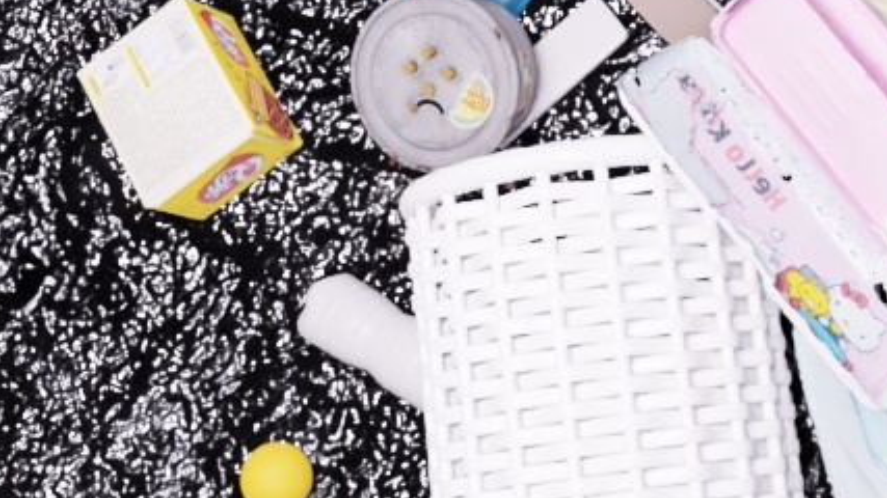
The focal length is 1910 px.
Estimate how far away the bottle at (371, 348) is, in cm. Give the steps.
Endpoints: (301, 307), (429, 386)
Actual span ≈ 8.5 cm
Apparent span = √((429 - 301)² + (386 - 307)²) = 150 px
Depth = focal length · actual span / apparent span = 1910 · 8.5 / 150 = 108.2 cm
